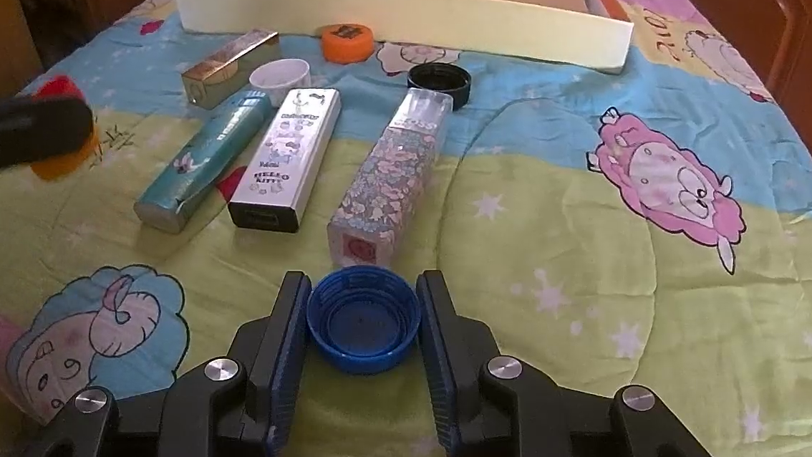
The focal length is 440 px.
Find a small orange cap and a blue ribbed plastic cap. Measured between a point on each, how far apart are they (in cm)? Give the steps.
Small orange cap: at (348, 41), depth ≈ 24.0 cm
Blue ribbed plastic cap: at (363, 321), depth ≈ 11.6 cm
Offset across the image ≈ 11.3 cm
Depth offset = 24.0 - 11.6 = 12.4 cm
Straight-line distance = √(offset across the image² + depth offset²) = √(11.3² + 12.4²) = 16.8 cm
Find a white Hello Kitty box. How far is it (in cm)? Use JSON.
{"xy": [286, 160], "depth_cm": 16.4}
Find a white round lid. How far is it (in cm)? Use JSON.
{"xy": [280, 74], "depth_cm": 21.7}
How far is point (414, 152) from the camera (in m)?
0.15
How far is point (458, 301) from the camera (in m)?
0.13
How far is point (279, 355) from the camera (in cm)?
8.4
